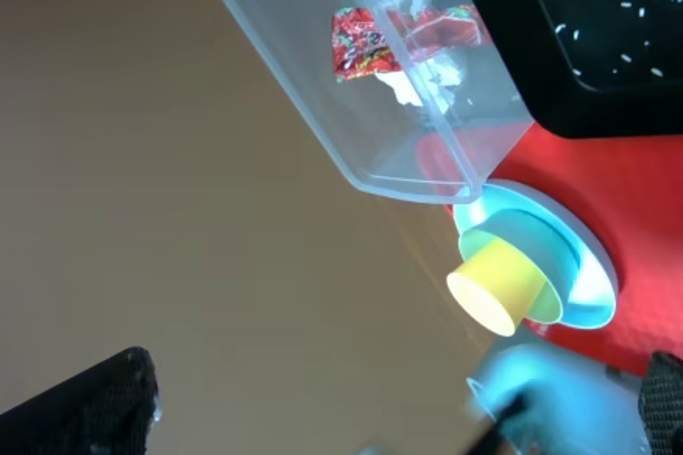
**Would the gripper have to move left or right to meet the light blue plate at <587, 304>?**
Right

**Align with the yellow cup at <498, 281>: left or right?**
Right

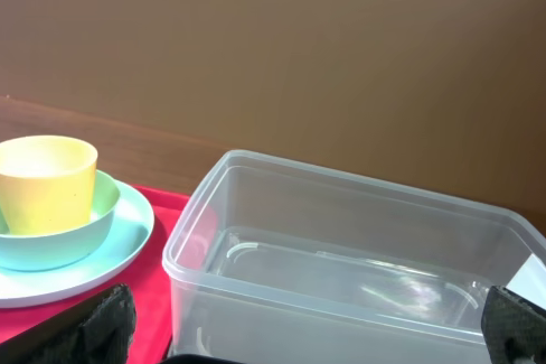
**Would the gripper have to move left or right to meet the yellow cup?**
Left

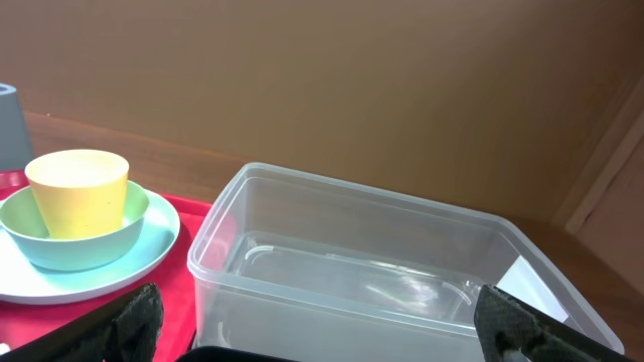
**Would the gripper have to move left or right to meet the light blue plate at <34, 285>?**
Left

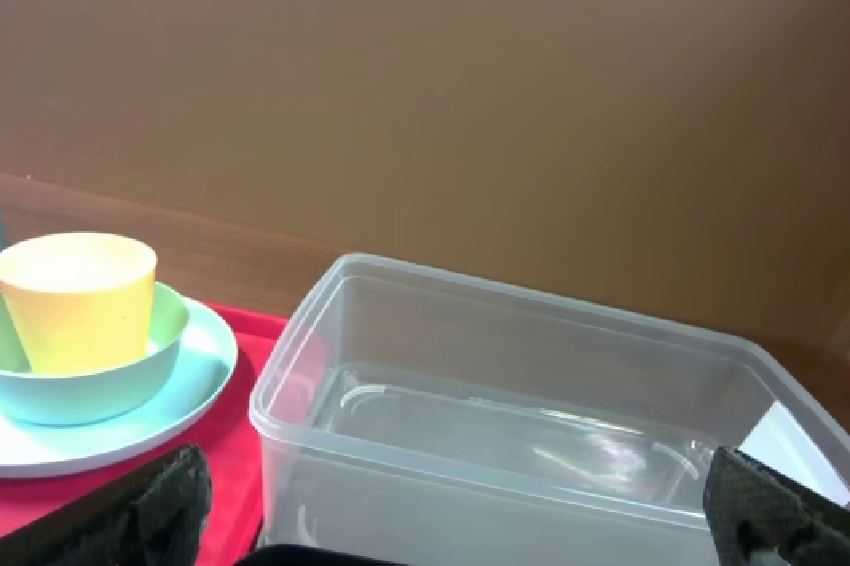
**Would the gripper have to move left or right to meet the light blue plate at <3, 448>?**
Left

